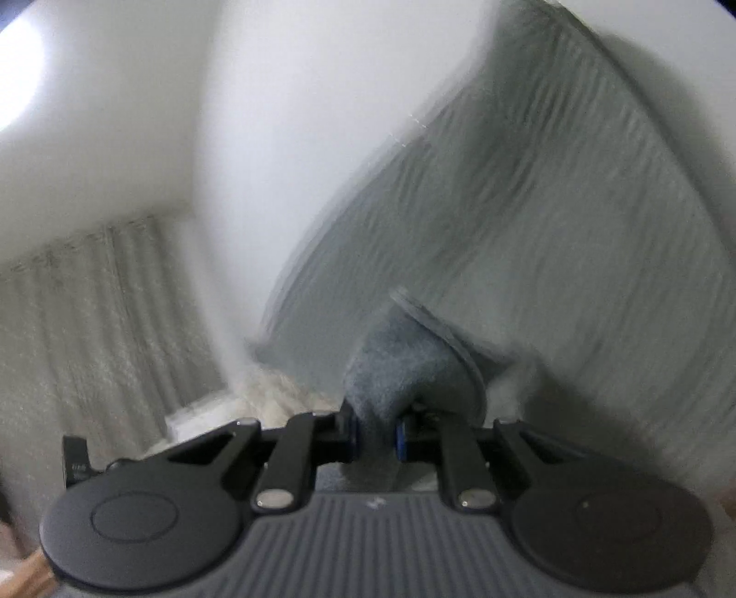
| the point at [226, 577] to the curtain at pixel [92, 321] straight line | 10 ft. |
| the curtain at pixel [92, 321] depth (from camera) | 6 ft. |
| the point at [510, 216] vs the bed sheet at pixel [574, 230] farther | The point at [510, 216]. |
| depth margin the point at [194, 375] over the point at [637, 292] | 7 ft. |
| farther from lens, the point at [226, 577] or the point at [90, 247] | The point at [90, 247]. |
| point-to-point distance the point at [510, 216]–the point at [194, 375] | 8 ft. |
| the point at [100, 325] ↔ the bed sheet at pixel [574, 230] distance | 9 ft. |
| the point at [141, 163] distance from viewpoint | 6 ft. |
